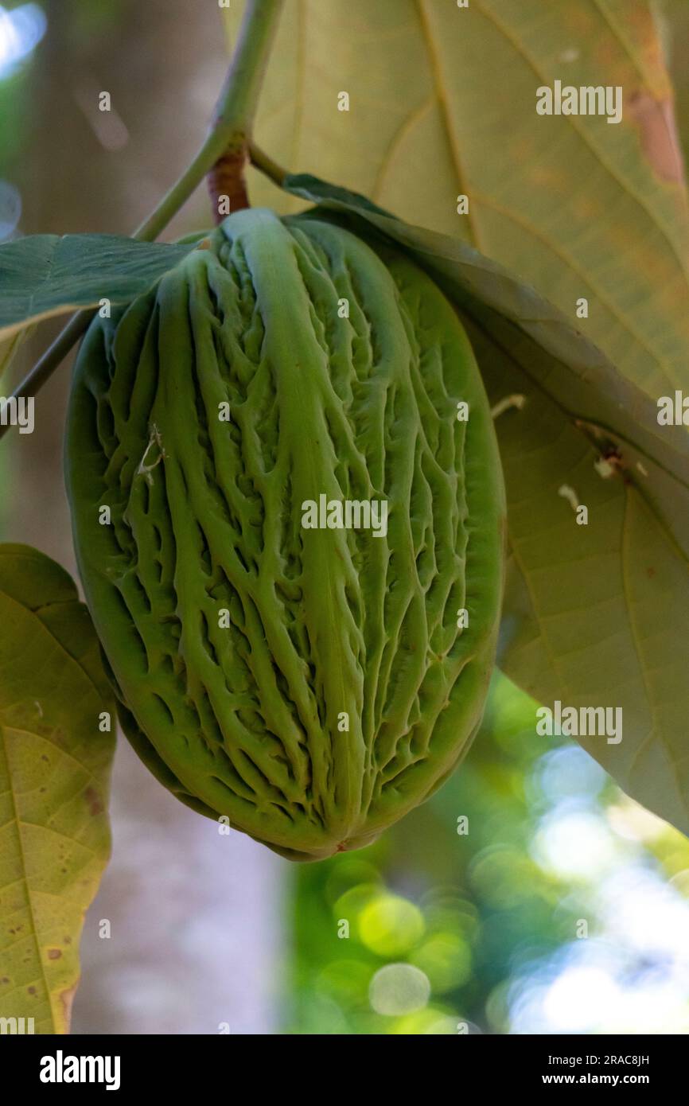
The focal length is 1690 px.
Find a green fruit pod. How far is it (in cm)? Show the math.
Pixel: (291, 527)
Endpoints: (260, 209), (317, 855)
Apparent span = √((317 - 260)² + (855 - 209)²) = 649 px
Physical span ≈ 14.5 cm
Distance = focal length × physical span / apparent span = 1690 × 14.5 / 649 = 37.8 cm
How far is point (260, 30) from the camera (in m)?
0.455
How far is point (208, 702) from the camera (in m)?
0.373
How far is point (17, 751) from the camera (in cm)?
44.6
